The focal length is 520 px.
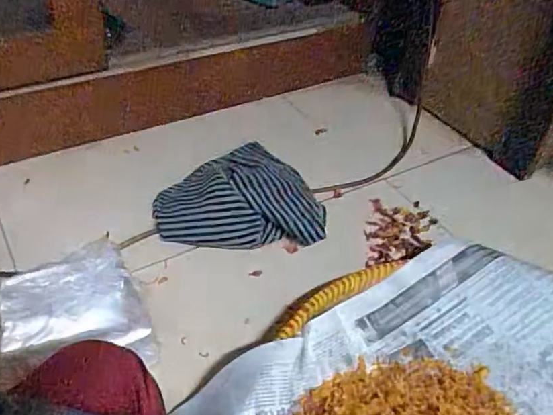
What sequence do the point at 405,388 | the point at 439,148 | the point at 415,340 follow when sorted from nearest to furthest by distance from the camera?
the point at 405,388, the point at 415,340, the point at 439,148

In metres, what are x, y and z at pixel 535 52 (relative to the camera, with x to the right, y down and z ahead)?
(0.368, -0.221, 0.766)

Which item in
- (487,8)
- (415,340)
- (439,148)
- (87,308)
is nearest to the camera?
(87,308)

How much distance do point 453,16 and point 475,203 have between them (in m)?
0.358

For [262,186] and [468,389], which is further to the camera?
[262,186]

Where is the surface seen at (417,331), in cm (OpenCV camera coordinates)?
(16.6, 14.6, 62.2)

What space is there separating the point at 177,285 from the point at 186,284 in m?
0.011

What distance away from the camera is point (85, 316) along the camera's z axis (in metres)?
0.492

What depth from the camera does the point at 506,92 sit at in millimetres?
822

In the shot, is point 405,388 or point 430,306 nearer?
point 405,388

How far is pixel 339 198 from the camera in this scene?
0.814 metres

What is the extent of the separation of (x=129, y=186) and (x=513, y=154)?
0.647m

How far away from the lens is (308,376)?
54.5 centimetres

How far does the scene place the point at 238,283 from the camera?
67.9 centimetres

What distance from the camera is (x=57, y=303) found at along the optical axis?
49.8 cm

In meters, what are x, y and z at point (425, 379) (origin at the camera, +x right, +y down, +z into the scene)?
(0.161, 0.187, 0.575)

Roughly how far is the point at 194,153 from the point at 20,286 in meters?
0.447

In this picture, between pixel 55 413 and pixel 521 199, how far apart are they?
86.0 cm

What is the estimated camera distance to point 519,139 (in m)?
0.876

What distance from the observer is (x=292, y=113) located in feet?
2.946

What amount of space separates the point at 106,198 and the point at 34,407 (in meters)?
0.611

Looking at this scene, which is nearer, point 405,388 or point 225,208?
point 405,388

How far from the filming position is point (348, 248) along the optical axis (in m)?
0.739
